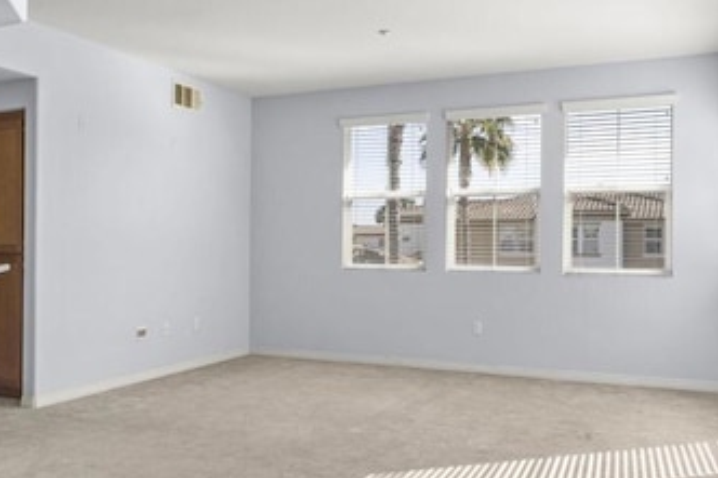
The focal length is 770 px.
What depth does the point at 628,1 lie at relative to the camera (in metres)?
4.78

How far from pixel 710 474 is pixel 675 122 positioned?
3193mm

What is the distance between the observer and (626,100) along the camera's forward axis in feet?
20.7

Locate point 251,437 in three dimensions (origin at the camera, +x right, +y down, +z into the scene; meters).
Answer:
(-0.64, 1.19, 4.63)

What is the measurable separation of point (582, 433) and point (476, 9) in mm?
2796

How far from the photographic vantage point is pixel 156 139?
6675 mm

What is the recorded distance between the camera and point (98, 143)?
606 cm

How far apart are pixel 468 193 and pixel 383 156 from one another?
37.6 inches

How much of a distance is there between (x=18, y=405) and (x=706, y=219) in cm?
537

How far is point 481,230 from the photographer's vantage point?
23.0ft

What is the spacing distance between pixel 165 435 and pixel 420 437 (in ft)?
5.06

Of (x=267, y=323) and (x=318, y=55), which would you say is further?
(x=267, y=323)

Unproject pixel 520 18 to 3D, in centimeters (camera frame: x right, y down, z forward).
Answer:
(110, -150, 518)

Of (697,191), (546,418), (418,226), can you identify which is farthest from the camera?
(418,226)

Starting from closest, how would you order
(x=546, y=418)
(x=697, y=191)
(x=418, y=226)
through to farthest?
(x=546, y=418), (x=697, y=191), (x=418, y=226)

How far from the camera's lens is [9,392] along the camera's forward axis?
578 centimetres

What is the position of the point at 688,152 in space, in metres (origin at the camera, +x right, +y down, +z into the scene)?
(2.66, -0.70, 6.09)

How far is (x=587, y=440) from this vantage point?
459 centimetres

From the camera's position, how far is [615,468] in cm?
402

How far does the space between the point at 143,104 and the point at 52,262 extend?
163 cm

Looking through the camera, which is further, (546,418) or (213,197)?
(213,197)

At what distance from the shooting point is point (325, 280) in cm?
760
